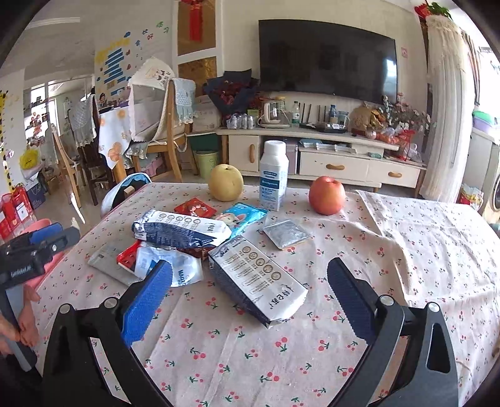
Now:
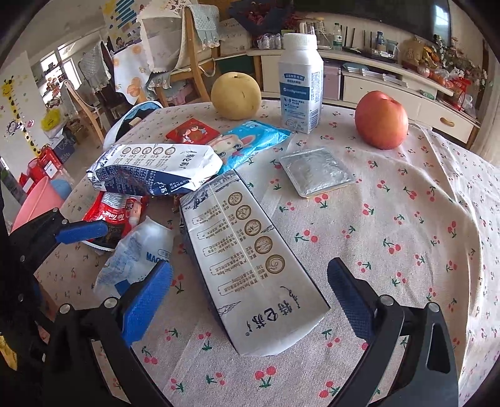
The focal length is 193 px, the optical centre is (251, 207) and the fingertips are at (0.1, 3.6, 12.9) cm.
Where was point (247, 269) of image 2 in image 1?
[262, 280]
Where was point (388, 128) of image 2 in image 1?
[331, 201]
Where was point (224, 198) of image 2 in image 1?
[239, 250]
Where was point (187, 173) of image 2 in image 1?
[214, 235]
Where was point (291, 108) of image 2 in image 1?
[266, 194]
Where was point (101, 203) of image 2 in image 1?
[137, 249]
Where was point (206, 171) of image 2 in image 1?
[224, 235]
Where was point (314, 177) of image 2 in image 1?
[285, 237]
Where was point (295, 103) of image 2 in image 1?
[269, 191]
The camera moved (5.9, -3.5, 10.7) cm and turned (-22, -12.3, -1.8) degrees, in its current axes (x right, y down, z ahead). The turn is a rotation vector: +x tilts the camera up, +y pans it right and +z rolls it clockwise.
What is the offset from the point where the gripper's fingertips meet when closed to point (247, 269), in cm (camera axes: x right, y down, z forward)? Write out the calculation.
Match in image 1: (262, 280)
Lens distortion: small
With the camera's turn undone = (262, 280) rotated by (22, 12.3, 1.8) degrees = (302, 204)
Parallax in y = 204 − 269 = -65 px
Pixels from centre = 204 − 207 = -3 px
Depth = (focal length × move down − pixels from centre × move ahead) ÷ parallax = (193 × (-3.5) − (-3) × 10.7) ÷ (-65) = (-675.5 − (-32.1)) ÷ (-65) = -643.4 ÷ (-65) = 9.9 cm
Right of the camera = (x − centre x) × depth ÷ focal length = (247 − 251) × 9.9 ÷ 193 = -0.2 cm
Down from the camera = (y − centre y) × depth ÷ focal length = (269 − 207) × 9.9 ÷ 193 = 3.2 cm
Offset = (right, down, depth) − fingertips = (-0.2, 3.2, 9.9) − (0.1, 3.6, 12.9) = (-0.3, -0.4, -3.0) cm
Between the fingers? maybe
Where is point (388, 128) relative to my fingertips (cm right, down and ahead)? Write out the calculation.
Match in image 1: (331, 201)
Lens distortion: too large to triangulate
Depth ≈ 17.2 cm
Right of the camera ≈ 16.4 cm
Down from the camera ≈ -9.3 cm
Offset = (right, down, depth) − fingertips = (16.4, -9.3, 17.2) − (0.1, 3.6, 12.9) = (16.3, -12.9, 4.3) cm
Between the fingers? no
